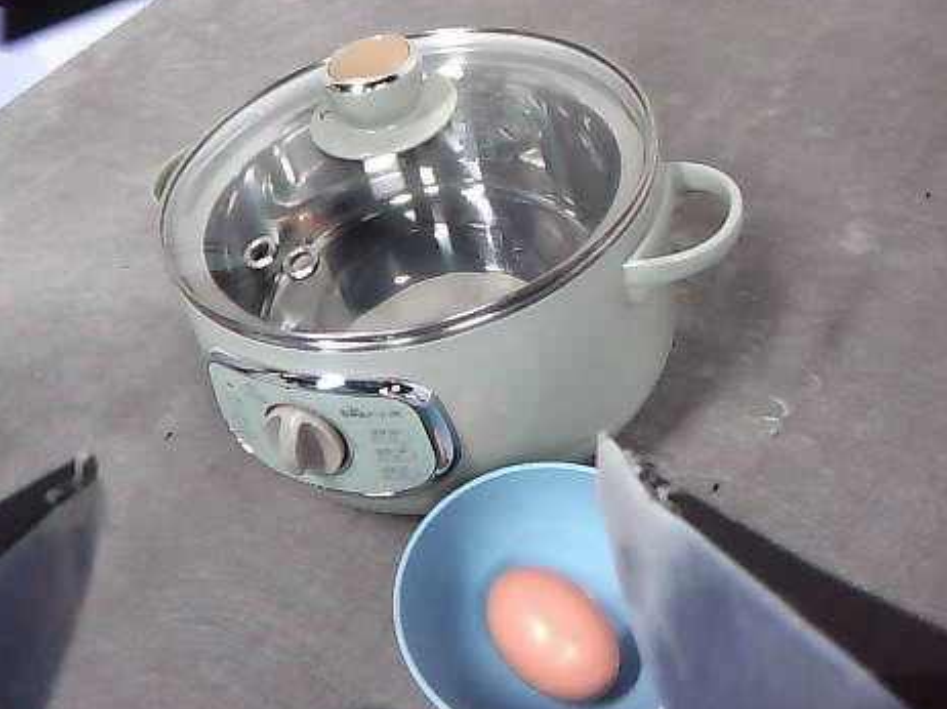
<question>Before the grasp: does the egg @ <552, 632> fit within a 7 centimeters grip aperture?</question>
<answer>Yes</answer>
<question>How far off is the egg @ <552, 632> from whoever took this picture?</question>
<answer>I'd estimate 35.7 centimeters.</answer>
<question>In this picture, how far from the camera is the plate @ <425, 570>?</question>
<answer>38.4 centimeters.</answer>
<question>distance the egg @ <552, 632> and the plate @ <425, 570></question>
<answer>I get 5.6 centimeters.</answer>
